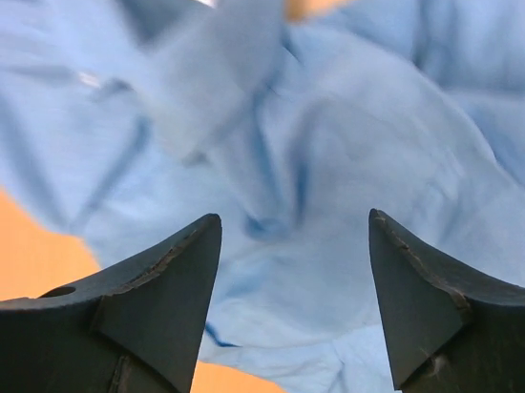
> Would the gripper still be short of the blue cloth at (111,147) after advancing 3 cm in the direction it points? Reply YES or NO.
YES
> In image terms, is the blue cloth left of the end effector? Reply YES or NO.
YES
